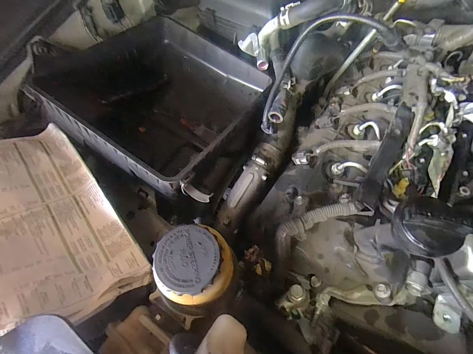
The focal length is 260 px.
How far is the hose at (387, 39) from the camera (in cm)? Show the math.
Opposite edges: (261, 123), (398, 33)
True size ~ 24.4 cm
Apparent size = sqrt((398 - 261)**2 + (123 - 33)**2) = 164 px
Distance = focal length * true size / apparent size = 260 * 24.4 / 164 = 38.7 cm
